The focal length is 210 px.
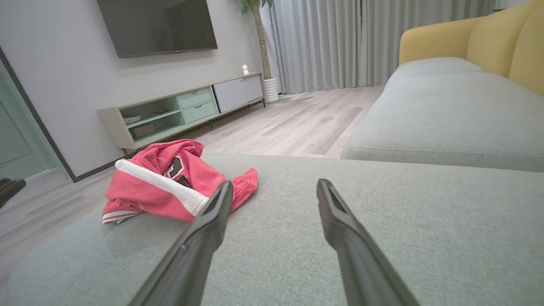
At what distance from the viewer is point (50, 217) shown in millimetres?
1275

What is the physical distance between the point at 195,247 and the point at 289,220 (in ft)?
0.687

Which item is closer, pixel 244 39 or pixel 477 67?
pixel 477 67

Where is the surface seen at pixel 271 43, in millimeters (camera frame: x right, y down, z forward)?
(-9, -2246, 3691)

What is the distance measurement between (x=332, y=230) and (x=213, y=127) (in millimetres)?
2656

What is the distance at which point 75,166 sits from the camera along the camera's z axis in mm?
1695

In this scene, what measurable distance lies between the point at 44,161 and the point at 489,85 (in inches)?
137.46

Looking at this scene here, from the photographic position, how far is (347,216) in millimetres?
81

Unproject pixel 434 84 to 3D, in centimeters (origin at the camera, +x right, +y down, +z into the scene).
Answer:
(70.4, -37.2, 88.6)

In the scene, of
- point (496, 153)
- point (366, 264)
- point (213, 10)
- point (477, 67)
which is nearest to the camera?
point (366, 264)

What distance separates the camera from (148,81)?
2.086 meters

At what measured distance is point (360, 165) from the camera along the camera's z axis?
38.7cm

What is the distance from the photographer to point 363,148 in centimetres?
55.7

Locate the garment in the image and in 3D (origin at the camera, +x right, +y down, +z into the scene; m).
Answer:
(169, 187), at (-0.143, 0.024, 0.291)

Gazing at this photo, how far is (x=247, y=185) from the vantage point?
332 mm

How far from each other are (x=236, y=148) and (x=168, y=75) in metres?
1.280

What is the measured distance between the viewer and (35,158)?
2055 millimetres

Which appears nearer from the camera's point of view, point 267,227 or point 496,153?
point 267,227
